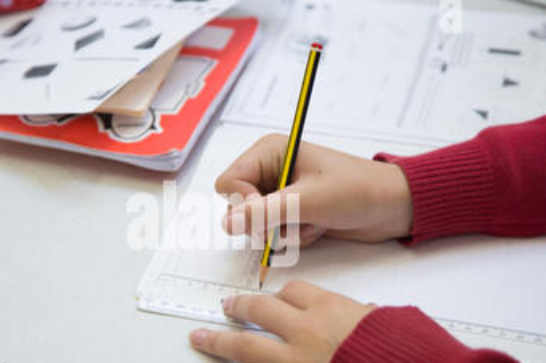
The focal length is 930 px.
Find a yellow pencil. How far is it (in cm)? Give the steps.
Location: (293, 149)
Edges: (258, 287), (316, 43)
Apparent span = √((316 − 258)² + (287 − 43)²) = 251 px
Physical span ≈ 15.5 cm
Depth = focal length × physical span / apparent span = 930 × 15.5 / 251 = 57.4 cm
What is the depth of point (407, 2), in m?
0.797
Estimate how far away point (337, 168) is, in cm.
60.0
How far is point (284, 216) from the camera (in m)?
0.578
